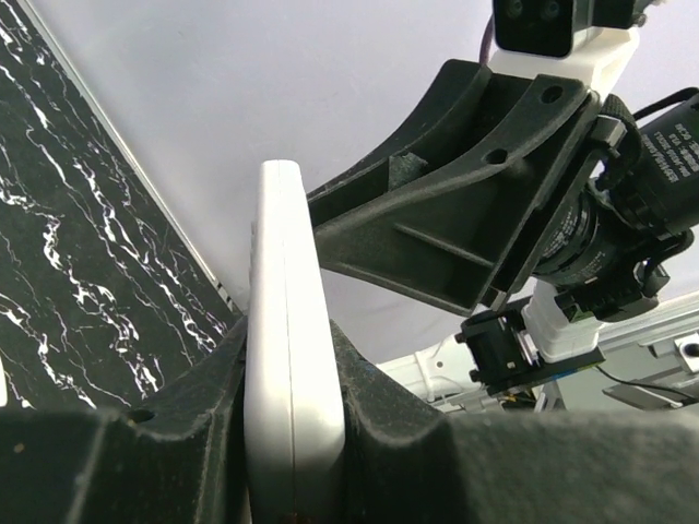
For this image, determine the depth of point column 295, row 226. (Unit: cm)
About 12.9 centimeters
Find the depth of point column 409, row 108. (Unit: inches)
About 27.4 inches
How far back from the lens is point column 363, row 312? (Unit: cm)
About 85.8 centimeters
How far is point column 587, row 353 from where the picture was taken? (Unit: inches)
About 20.4 inches
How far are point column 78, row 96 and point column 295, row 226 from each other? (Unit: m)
About 0.653 meters
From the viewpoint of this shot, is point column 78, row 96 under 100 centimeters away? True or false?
True
